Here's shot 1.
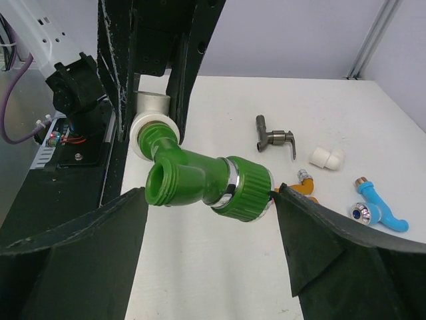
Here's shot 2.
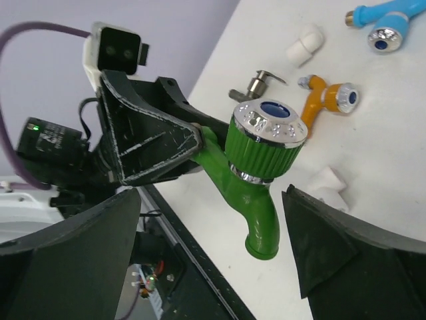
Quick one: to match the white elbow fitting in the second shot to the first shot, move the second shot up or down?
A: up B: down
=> B
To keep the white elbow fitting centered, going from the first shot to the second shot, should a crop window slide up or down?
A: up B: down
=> A
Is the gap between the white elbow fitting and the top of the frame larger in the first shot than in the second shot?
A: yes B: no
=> A
